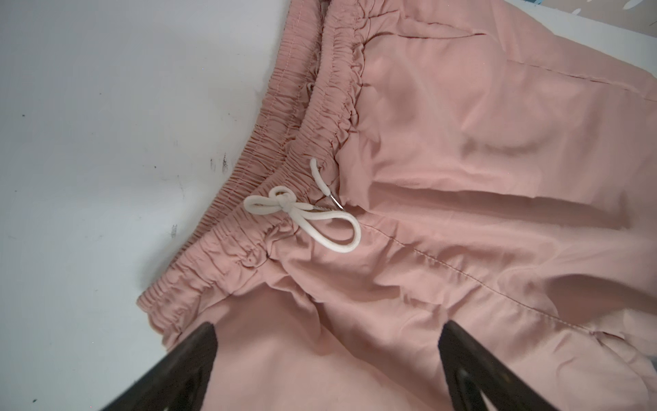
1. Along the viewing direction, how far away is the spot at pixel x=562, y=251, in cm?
21.8 cm
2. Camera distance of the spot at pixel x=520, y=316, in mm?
212 mm
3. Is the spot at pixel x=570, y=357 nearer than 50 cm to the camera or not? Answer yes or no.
Yes
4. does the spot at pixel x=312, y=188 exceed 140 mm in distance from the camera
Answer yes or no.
Yes
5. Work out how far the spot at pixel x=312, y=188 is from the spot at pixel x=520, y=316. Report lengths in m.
0.220 m
